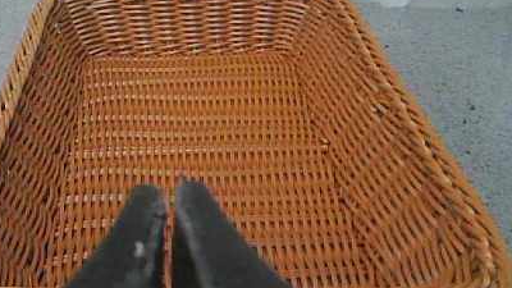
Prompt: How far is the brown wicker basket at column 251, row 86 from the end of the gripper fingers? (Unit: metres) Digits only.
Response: 0.373

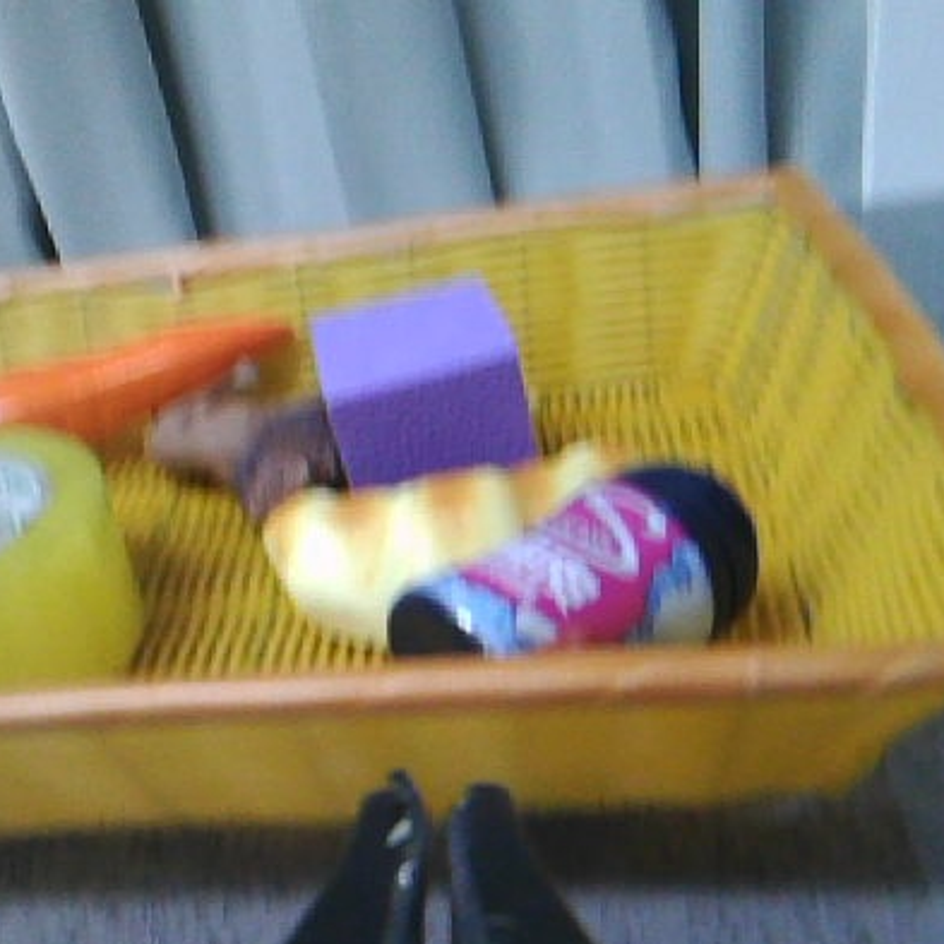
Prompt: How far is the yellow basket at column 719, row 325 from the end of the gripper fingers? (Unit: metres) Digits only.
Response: 0.342

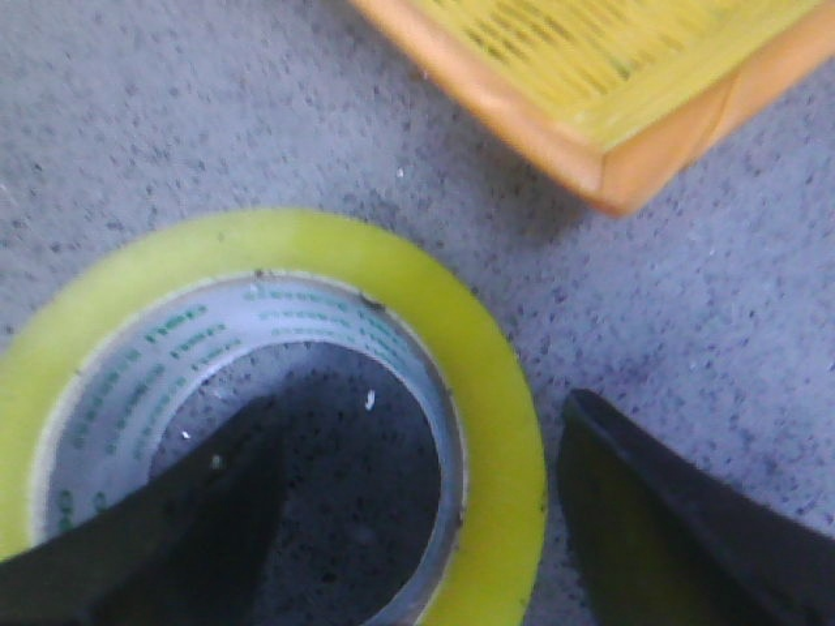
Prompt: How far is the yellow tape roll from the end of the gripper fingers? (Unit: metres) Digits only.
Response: 0.022

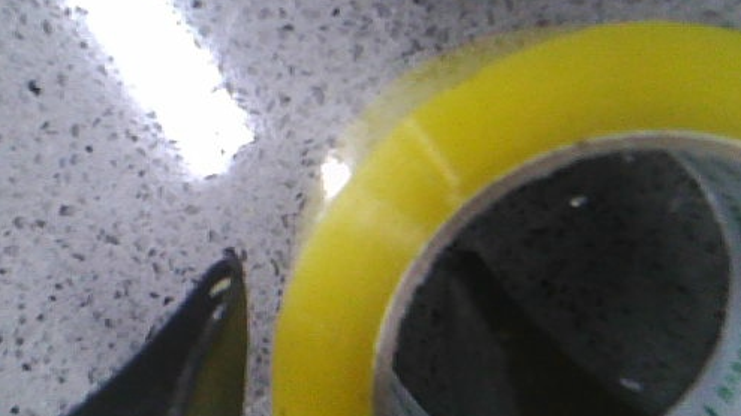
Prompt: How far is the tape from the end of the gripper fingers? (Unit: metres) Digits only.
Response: 0.041

